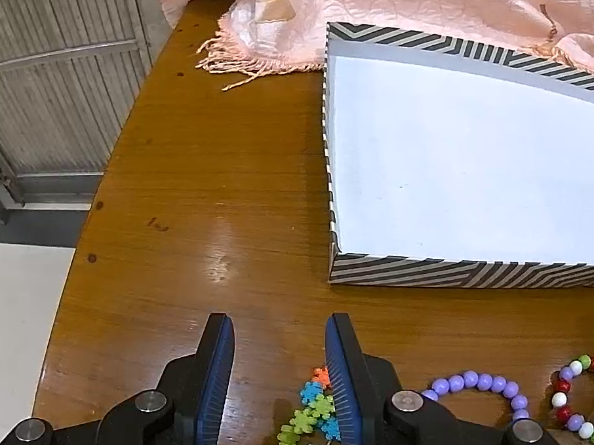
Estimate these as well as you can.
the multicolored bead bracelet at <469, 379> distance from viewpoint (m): 0.185
